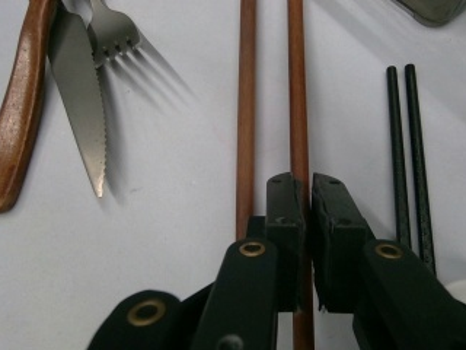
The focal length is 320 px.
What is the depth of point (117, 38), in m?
0.15
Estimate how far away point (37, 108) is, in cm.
13.6
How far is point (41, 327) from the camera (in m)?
0.11
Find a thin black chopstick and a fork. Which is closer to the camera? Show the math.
Thin black chopstick: pixel (402, 212), depth ~ 11.9 cm
Fork: pixel (115, 37), depth ~ 14.9 cm
Comparison: 11.9 < 14.9
Answer: thin black chopstick
